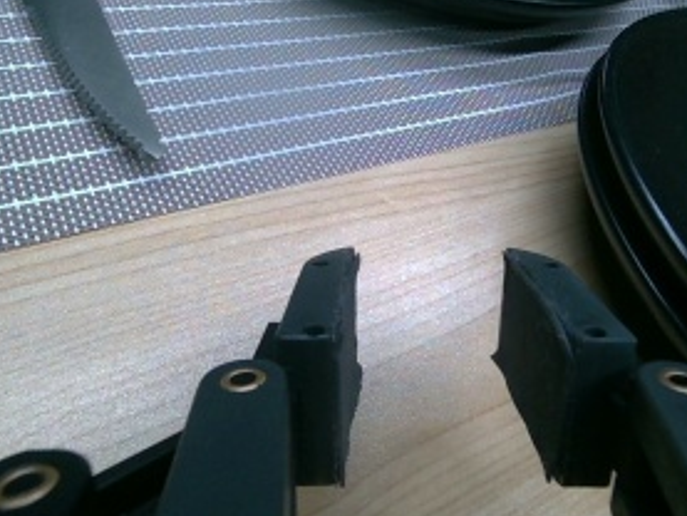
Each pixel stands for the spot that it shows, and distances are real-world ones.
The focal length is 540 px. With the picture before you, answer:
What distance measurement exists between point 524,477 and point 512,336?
0.04 m

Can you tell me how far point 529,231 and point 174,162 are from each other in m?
0.10

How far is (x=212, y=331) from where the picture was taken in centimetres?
11.8

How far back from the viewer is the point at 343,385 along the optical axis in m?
0.08

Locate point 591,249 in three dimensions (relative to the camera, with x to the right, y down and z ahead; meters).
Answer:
(0.074, -0.003, 0.156)

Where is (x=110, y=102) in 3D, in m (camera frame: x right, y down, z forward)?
(-0.061, -0.041, 0.147)

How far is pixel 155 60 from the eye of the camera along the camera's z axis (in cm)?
16.7

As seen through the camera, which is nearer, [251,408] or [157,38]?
[251,408]

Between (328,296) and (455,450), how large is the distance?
0.05m

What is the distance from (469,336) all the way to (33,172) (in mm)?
112

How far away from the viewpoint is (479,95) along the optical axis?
19.1cm

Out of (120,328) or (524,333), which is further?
(120,328)

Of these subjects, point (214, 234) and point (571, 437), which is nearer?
point (571, 437)

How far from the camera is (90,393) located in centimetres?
10.6

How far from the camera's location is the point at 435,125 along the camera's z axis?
0.576ft

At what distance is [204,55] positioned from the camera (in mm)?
174

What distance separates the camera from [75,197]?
0.13 m

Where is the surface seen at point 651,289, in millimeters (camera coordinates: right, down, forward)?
(69, 7, 115)

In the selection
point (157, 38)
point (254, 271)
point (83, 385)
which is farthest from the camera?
point (157, 38)

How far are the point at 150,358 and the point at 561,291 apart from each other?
0.08 metres

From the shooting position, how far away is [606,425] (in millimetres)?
69

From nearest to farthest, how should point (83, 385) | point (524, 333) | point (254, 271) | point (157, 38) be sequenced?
point (524, 333), point (83, 385), point (254, 271), point (157, 38)

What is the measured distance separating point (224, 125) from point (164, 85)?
2.3cm
